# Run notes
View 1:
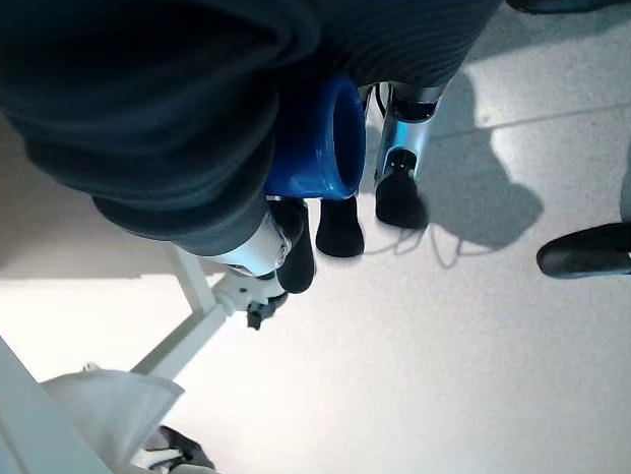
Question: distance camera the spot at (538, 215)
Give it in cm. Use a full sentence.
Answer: The spot at (538, 215) appears at a camera distance of 51.0 centimetres.

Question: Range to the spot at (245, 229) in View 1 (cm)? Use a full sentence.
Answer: From where the picture was taken, the spot at (245, 229) in View 1 is about 8.3 centimetres away.

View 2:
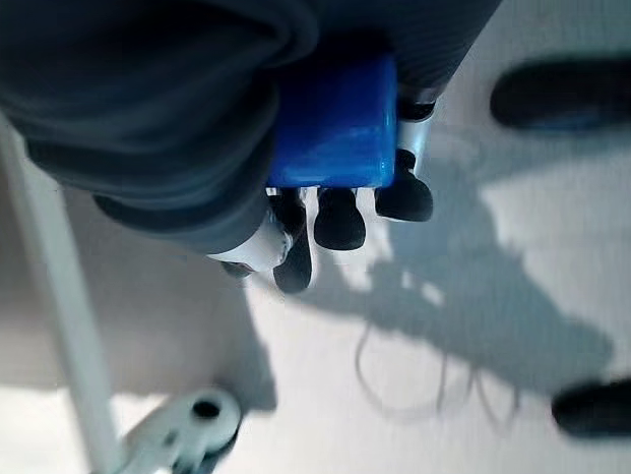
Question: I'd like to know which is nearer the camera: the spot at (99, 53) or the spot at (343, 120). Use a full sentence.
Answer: Measured from the camera, the closer of the spot at (99, 53) and the spot at (343, 120) is the spot at (99, 53).

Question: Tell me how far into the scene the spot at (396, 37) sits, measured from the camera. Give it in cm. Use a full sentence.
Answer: The camera sees the spot at (396, 37) at a depth of 9.1 centimetres.

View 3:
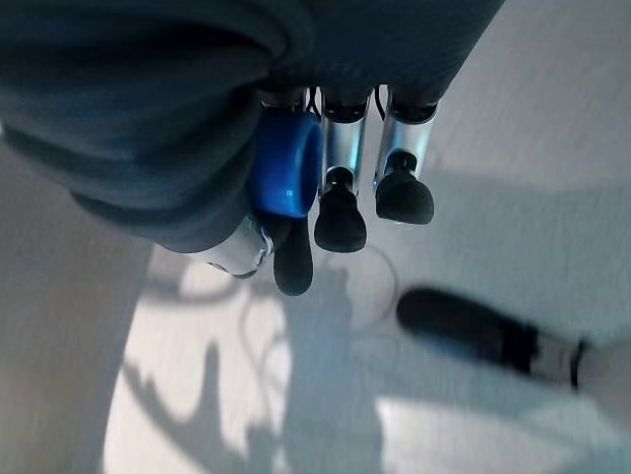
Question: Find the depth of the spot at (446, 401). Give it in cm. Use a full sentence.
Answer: The spot at (446, 401) appears at a camera distance of 42.5 centimetres.

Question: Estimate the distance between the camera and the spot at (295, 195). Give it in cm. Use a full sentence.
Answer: The estimated depth of the spot at (295, 195) from the camera is 9.9 centimetres.

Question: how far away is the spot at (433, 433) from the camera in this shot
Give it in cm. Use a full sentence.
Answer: The range from the camera to the spot at (433, 433) is 42.1 centimetres.

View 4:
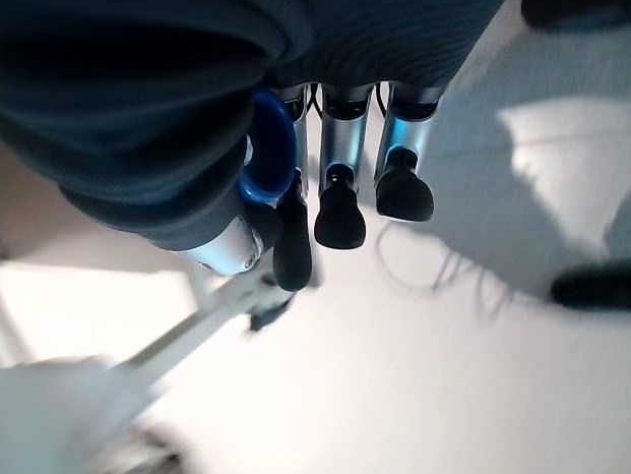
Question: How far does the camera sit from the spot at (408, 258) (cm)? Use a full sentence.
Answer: In camera coordinates, the spot at (408, 258) has a depth of 57.4 centimetres.

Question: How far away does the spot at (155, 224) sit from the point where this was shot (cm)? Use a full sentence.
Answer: Looking through the camera, the spot at (155, 224) is about 7.0 centimetres away.

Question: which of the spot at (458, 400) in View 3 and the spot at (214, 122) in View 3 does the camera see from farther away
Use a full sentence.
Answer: Between the spot at (458, 400) in View 3 and the spot at (214, 122) in View 3, the one lying at greater depth is the spot at (458, 400) in View 3.

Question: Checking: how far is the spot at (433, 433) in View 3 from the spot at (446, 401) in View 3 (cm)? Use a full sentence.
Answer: The estimated distance from the spot at (446, 401) in View 3 to the spot at (433, 433) in View 3 is 4.6 centimetres.

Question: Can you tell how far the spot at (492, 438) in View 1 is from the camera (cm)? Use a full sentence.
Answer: The spot at (492, 438) in View 1 is at a depth of 68.8 centimetres.

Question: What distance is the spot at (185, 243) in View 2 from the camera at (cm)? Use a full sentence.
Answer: The spot at (185, 243) in View 2 sits 8.2 centimetres from the camera.

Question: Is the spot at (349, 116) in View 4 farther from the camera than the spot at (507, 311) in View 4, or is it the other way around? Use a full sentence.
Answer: Of the spot at (349, 116) in View 4 and the spot at (507, 311) in View 4, the camera is farther from the spot at (507, 311) in View 4.

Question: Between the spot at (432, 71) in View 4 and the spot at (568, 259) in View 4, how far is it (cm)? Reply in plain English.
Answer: Straight-line distance, the spot at (568, 259) in View 4 to the spot at (432, 71) in View 4: 51.4 centimetres.

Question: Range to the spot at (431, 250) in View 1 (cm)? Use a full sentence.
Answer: The distance between the lens and the spot at (431, 250) in View 1 is 57.5 centimetres.

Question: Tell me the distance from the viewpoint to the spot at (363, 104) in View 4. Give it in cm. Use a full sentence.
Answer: Along the camera's viewing axis, the spot at (363, 104) in View 4 is 14.0 centimetres out.

